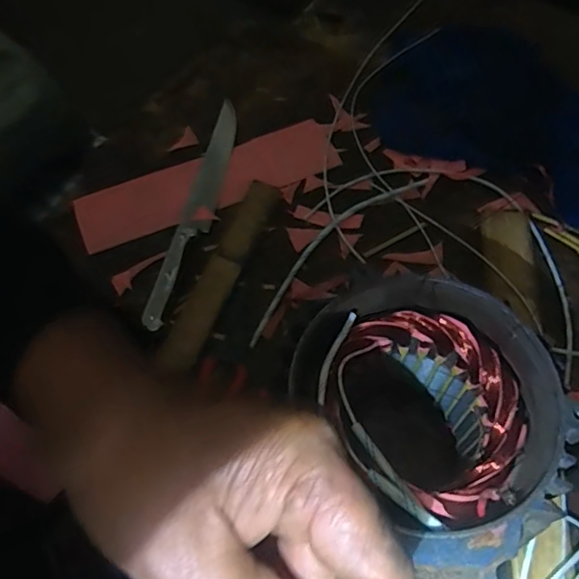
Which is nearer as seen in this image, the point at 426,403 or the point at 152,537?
the point at 152,537

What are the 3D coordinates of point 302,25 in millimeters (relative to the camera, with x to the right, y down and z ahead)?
(17, -342, 692)

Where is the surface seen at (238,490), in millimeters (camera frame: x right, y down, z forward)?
(-15, 60, 160)

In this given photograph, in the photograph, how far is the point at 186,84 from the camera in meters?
0.621

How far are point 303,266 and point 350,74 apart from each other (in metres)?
0.264

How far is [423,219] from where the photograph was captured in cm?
51.8

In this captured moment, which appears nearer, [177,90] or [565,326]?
[565,326]

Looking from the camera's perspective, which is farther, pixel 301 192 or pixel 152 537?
pixel 301 192

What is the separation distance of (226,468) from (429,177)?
17.49 inches

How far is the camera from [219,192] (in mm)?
535

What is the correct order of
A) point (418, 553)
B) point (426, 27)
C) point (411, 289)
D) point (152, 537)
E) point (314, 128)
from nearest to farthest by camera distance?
point (152, 537) → point (418, 553) → point (411, 289) → point (314, 128) → point (426, 27)

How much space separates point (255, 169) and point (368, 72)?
0.194 meters

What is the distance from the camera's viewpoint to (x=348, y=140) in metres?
0.571

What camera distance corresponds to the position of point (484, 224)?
49.9 centimetres

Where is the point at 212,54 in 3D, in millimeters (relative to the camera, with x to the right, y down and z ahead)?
(-92, -280, 635)

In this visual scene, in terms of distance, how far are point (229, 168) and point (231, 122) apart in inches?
2.58

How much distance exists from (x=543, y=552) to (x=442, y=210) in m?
0.302

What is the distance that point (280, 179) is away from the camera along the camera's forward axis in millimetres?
544

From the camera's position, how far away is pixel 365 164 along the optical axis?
553 mm

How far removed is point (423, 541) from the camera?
241 mm

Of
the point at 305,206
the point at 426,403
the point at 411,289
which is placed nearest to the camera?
the point at 411,289

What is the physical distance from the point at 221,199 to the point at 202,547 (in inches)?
16.32

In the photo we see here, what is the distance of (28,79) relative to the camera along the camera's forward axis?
0.704 metres
